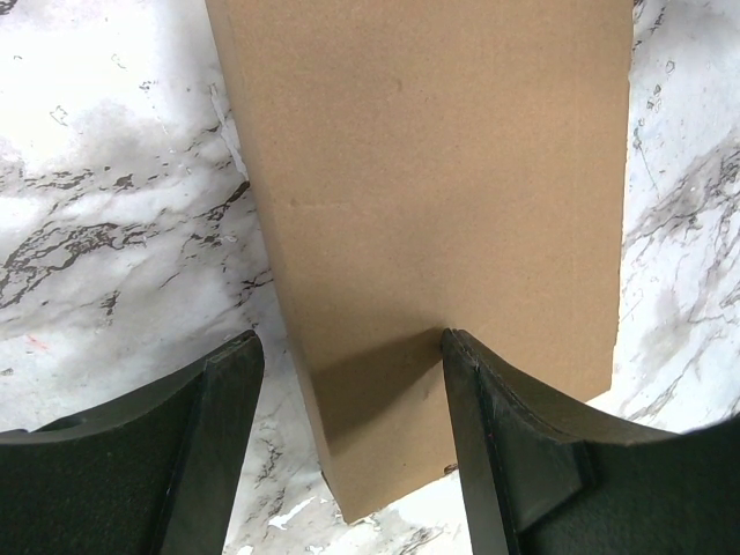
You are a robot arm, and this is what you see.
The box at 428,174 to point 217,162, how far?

63 mm

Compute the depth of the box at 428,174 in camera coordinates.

129 mm

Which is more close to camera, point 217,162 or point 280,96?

point 280,96

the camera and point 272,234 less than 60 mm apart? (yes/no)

no

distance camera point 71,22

112 mm

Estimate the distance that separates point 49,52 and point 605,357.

214 mm

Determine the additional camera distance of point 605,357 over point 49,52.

78 mm

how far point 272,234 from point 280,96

34 mm

